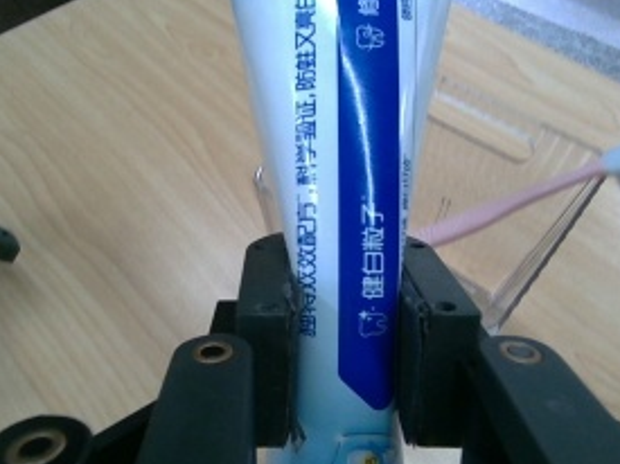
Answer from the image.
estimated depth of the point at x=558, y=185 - 0.200 meters
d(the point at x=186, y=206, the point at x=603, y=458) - 0.300 meters
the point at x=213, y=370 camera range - 0.066 meters
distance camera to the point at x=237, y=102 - 0.384 meters
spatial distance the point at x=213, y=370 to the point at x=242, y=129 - 0.318 meters
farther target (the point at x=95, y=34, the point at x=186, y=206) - the point at x=95, y=34
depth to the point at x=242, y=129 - 0.366 meters
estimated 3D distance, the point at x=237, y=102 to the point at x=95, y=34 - 0.170 meters
